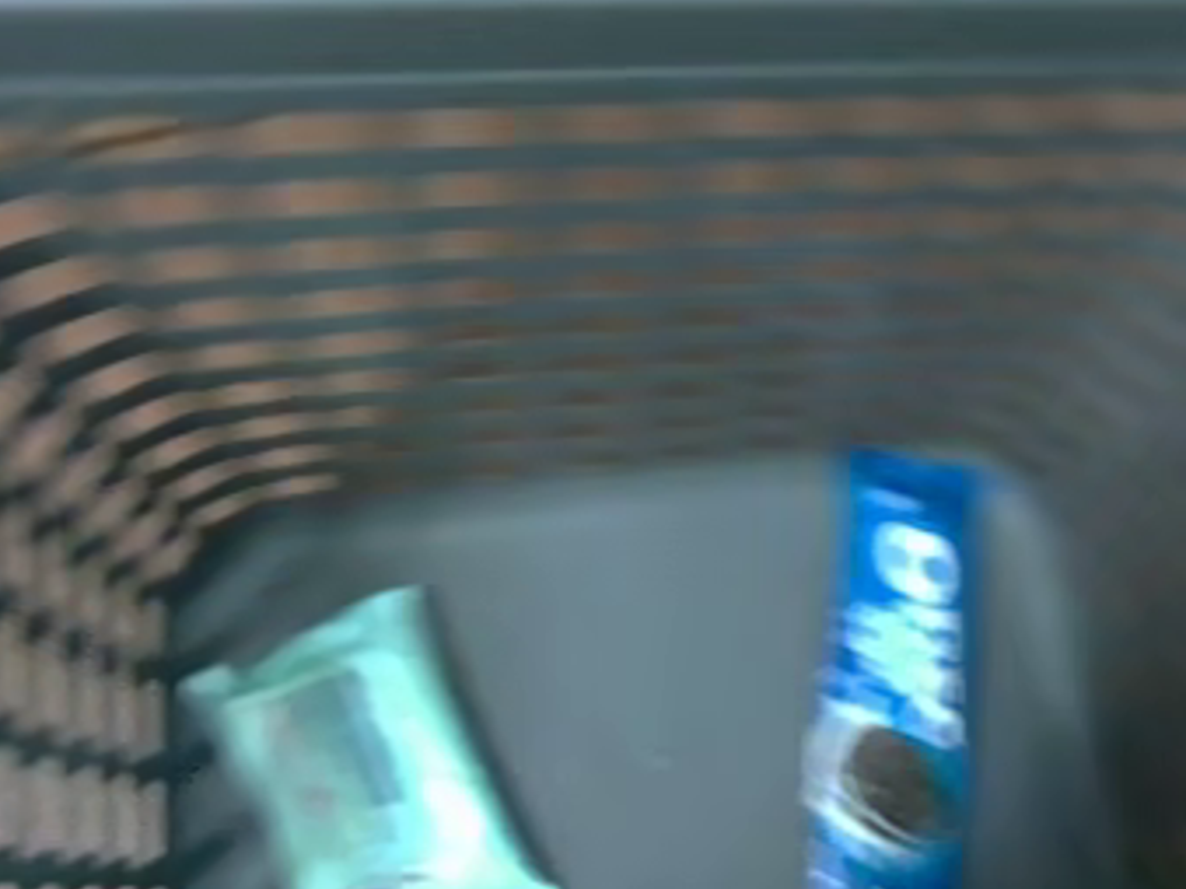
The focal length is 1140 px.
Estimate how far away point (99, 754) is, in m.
0.349
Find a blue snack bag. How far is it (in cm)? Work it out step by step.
Pixel: (890, 750)
Opposite edges: (819, 705), (962, 715)
Span in the image = √((962 − 819)² + (715 − 705)²) = 143 px
Physical span ≈ 5.7 cm
Depth = focal length × physical span / span in the image = 1140 × 5.7 / 143 = 45.4 cm
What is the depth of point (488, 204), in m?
0.300
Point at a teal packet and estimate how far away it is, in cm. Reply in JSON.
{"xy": [337, 733], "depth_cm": 39.8}
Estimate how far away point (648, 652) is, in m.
0.448
